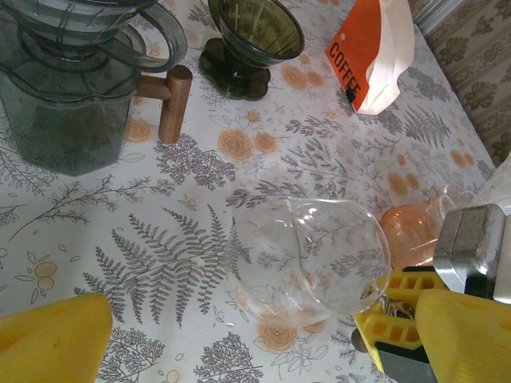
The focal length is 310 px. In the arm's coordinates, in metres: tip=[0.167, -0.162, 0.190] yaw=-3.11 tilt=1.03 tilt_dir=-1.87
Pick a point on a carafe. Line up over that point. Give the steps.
Carafe: at (64, 112)
Spot straight below the gripper: (151, 339)
Error right in the picture ≈ -0.087 m
Error up in the picture ≈ 0.122 m
Picture right, in the arm's axes = (cos(yaw), sin(yaw)) = (cos(-3.11), sin(-3.11)) = (-1.000, -0.032)
Picture up, in the arm's axes = (-sin(yaw), cos(yaw)) = (0.032, -1.000)
Move = error right × picture right + error up × picture up = -0.087 × (-1.000, -0.032) + 0.122 × (0.032, -1.000) = (0.091, -0.119) m
New position = tip + move = (0.167, -0.162) + (0.091, -0.119) = (0.258, -0.281) m
Distance to move = √(0.091² + (-0.119)²) = 0.150 m
Already lined up (within 0.02 m)? 0.150 ≥ 0.02, so no
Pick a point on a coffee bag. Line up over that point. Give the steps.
Coffee bag: at (369, 56)
Spot straight below the gripper: (151, 339)
Error right in the picture ≈ 0.231 m
Error up in the picture ≈ 0.362 m
Picture right, in the arm's axes = (cos(yaw), sin(yaw)) = (cos(-3.11), sin(-3.11)) = (-1.000, -0.032)
Picture up, in the arm's axes = (-sin(yaw), cos(yaw)) = (0.032, -1.000)
Move = error right × picture right + error up × picture up = 0.231 × (-1.000, -0.032) + 0.362 × (0.032, -1.000) = (-0.219, -0.369) m
New position = tip + move = (0.167, -0.162) + (-0.219, -0.369) = (-0.052, -0.531) m
Distance to move = √((-0.219)² + (-0.369)²) = 0.429 m
Already lined up (within 0.02 m)? 0.429 ≥ 0.02, so no
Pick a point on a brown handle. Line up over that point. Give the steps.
Brown handle: at (172, 100)
Spot straight below the gripper: (151, 339)
Error right in the picture ≈ -0.023 m (measured parallel to the ground, though from here the point appears right of the landing spot)
Error up in the picture ≈ 0.169 m
Picture right, in the arm's axes = (cos(yaw), sin(yaw)) = (cos(-3.11), sin(-3.11)) = (-1.000, -0.032)
Picture up, in the arm's axes = (-sin(yaw), cos(yaw)) = (0.032, -1.000)
Move = error right × picture right + error up × picture up = -0.023 × (-1.000, -0.032) + 0.169 × (0.032, -1.000) = (0.028, -0.168) m
New position = tip + move = (0.167, -0.162) + (0.028, -0.168) = (0.195, -0.330) m
Distance to move = √(0.028² + (-0.168)²) = 0.170 m
Already lined up (within 0.02 m)? 0.170 ≥ 0.02, so no
